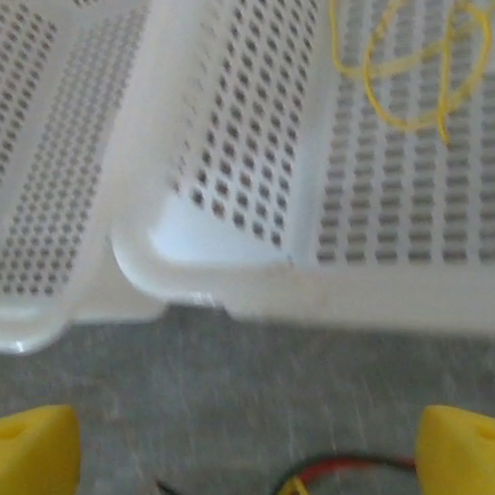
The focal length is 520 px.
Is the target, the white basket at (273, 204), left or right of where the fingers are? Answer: right
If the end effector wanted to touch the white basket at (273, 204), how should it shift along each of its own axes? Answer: 0.013 meters right, 0.033 meters down and 0.183 meters forward
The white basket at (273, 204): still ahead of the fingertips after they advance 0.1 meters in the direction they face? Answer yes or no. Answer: yes
